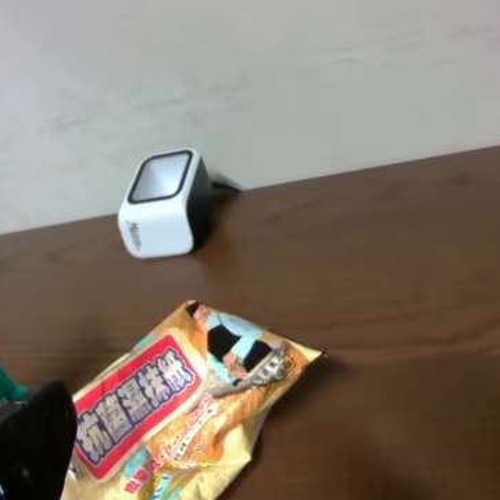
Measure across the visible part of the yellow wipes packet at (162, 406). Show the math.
True size ≈ 9.7 cm
Endpoints: (106, 369), (246, 462)
Size in pixels = √((246 − 106)² + (462 − 369)²) = 168 px
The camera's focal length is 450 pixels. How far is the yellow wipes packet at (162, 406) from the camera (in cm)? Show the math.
Distance = focal length × true size / size in pixels = 450 × 9.7 / 168 = 26.0 cm
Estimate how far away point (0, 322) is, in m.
0.482
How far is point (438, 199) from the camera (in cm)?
47.7
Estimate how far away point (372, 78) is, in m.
0.535
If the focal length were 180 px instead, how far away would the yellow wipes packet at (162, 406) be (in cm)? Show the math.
Distance = focal length × true size / size in pixels = 180 × 9.7 / 168 = 10.4 cm
